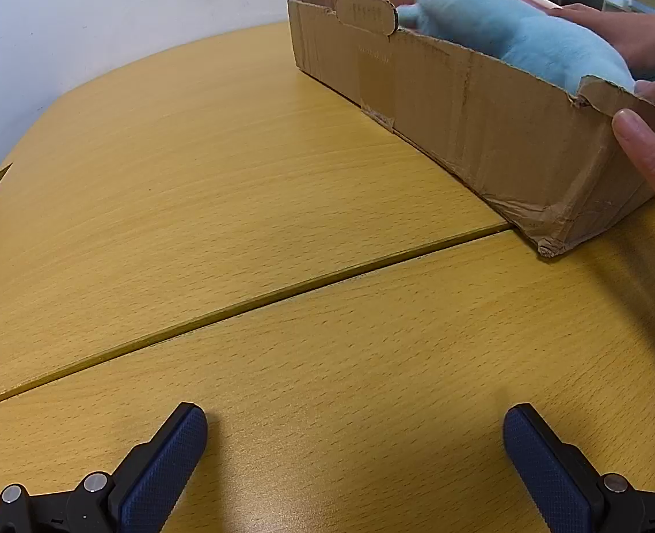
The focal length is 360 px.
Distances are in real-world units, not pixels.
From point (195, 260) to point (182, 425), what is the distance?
0.091m

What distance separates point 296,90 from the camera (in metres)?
0.306

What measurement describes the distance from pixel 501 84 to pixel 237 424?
17.5cm

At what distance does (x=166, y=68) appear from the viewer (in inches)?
18.58

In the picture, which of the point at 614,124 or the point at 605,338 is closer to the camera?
the point at 614,124

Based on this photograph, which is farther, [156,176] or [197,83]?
[197,83]

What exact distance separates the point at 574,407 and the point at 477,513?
5.7 centimetres

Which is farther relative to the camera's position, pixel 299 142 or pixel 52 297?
pixel 299 142

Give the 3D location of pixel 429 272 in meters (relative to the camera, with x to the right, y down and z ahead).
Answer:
(0.045, 0.002, 0.152)

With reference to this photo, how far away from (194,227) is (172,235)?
1.3cm

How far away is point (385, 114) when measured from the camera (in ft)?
0.760

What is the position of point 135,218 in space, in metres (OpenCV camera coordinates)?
(-0.117, -0.031, 0.193)

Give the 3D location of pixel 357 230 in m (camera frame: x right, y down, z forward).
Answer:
(0.014, -0.017, 0.171)

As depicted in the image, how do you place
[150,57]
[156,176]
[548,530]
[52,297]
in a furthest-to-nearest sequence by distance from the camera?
1. [150,57]
2. [156,176]
3. [52,297]
4. [548,530]

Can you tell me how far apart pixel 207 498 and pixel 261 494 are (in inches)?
0.77

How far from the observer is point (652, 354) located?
11.2 centimetres

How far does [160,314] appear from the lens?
0.478ft

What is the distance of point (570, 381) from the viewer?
0.111 m

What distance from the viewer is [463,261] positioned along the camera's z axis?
156mm

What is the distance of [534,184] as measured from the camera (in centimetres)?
14.0

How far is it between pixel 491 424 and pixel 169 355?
0.127 meters

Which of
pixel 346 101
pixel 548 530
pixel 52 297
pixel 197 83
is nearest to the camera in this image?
pixel 548 530

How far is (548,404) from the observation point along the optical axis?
0.107 metres
